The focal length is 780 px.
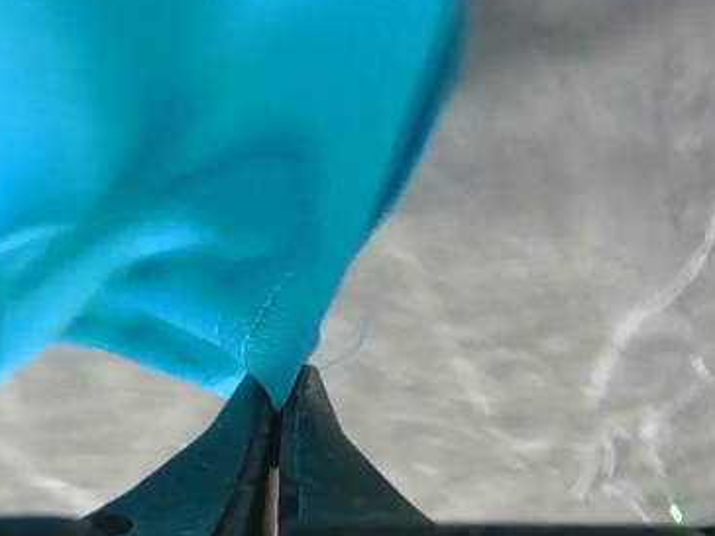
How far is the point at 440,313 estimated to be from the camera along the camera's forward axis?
23.8cm

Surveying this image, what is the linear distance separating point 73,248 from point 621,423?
18.3 centimetres

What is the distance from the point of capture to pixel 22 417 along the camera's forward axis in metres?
0.311

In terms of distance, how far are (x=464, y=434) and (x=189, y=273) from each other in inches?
4.95

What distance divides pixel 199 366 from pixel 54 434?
5.11 inches

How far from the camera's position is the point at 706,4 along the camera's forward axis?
0.166 m

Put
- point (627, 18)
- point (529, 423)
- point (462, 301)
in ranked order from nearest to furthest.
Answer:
point (627, 18) < point (462, 301) < point (529, 423)

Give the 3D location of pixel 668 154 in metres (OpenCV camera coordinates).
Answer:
(0.075, -0.027, 0.191)

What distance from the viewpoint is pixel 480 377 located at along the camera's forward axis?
0.256m

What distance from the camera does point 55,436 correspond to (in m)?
0.317

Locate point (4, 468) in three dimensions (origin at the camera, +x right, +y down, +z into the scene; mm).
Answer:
(-162, 92, 342)

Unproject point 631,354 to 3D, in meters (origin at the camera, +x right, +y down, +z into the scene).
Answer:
(0.083, 0.026, 0.239)

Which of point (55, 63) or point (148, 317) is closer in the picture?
point (55, 63)

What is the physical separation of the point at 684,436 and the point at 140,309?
0.182 m

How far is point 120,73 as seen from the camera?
0.186 meters

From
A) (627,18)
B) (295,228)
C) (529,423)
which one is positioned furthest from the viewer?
(529,423)

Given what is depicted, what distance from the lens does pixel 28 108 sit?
0.192 meters

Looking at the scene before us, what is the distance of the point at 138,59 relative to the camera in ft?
0.601

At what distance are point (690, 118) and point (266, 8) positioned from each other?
10.1cm

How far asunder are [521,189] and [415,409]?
100mm

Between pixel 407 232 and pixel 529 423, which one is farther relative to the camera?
pixel 529 423

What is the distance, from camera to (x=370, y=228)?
21.1cm

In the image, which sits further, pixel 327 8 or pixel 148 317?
pixel 148 317
